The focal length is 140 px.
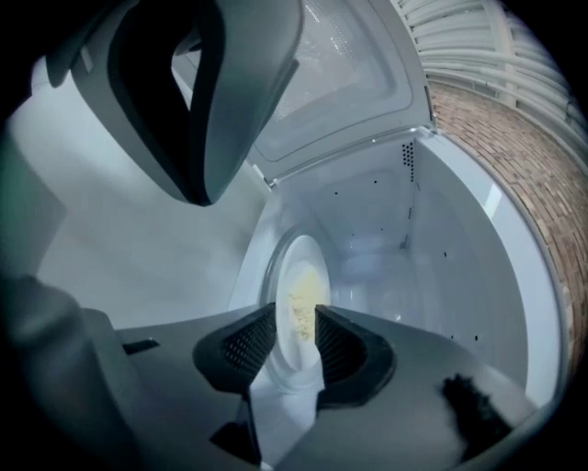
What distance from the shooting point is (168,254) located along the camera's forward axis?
0.301ft

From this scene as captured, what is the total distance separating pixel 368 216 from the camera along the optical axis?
201 mm

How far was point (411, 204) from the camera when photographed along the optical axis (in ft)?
0.53

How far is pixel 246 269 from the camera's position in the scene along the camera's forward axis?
143mm

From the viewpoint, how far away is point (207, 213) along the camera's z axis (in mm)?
135

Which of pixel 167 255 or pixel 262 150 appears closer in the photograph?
pixel 167 255

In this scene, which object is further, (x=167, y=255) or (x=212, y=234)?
(x=212, y=234)

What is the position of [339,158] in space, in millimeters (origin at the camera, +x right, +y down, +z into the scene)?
(52, -90, 148)

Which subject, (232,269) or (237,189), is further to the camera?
(237,189)

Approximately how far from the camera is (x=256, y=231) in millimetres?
172

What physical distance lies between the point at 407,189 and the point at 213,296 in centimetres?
25.4

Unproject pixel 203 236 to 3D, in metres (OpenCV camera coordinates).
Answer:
(-0.091, 0.002, 0.123)

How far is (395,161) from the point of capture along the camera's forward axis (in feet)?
0.42

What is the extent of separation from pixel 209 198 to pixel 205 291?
0.09 metres

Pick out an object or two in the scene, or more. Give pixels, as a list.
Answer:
- microwave (394, 249)

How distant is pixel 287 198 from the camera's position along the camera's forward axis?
0.633ft

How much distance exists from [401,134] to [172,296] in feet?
0.86

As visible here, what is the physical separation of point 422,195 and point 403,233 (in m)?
0.09
